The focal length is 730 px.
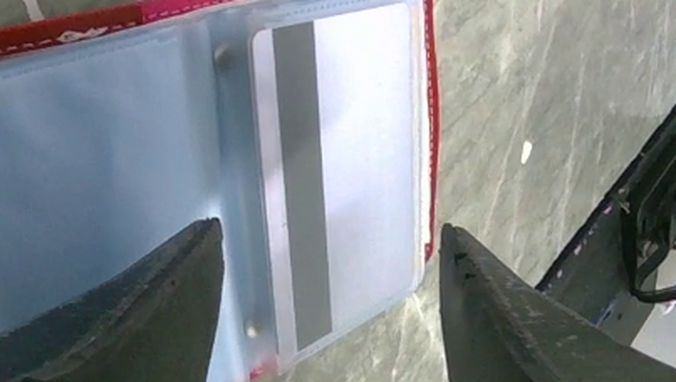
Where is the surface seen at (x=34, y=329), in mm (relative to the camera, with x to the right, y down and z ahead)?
(-37, 17, 91)

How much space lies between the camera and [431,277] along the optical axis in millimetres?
266

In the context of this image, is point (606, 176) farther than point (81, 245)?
Yes

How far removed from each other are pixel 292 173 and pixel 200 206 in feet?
0.08

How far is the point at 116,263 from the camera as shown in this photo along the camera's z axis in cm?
14.6

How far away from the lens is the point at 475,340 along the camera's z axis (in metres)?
0.10

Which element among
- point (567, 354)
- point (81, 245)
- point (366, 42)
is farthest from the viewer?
point (366, 42)

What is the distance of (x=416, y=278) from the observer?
22.7 centimetres

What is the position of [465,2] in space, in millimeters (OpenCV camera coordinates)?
(43, -64, 243)

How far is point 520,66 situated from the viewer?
11.07 inches

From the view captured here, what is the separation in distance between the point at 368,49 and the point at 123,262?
8.1 centimetres

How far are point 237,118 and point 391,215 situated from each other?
0.06m

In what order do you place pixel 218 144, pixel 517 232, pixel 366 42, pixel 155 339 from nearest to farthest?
pixel 155 339, pixel 218 144, pixel 366 42, pixel 517 232

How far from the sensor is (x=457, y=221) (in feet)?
0.89

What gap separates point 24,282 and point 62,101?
3.2 centimetres

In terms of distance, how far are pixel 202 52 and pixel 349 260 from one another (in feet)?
0.24

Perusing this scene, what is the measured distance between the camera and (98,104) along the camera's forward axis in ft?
0.44

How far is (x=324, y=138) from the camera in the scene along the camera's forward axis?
0.18m

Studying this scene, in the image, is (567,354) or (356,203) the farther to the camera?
(356,203)

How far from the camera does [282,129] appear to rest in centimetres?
17.1

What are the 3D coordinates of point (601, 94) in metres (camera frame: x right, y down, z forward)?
(0.130, -0.048, 0.351)

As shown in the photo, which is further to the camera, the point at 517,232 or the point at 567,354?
the point at 517,232

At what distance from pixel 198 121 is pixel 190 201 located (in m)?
0.02
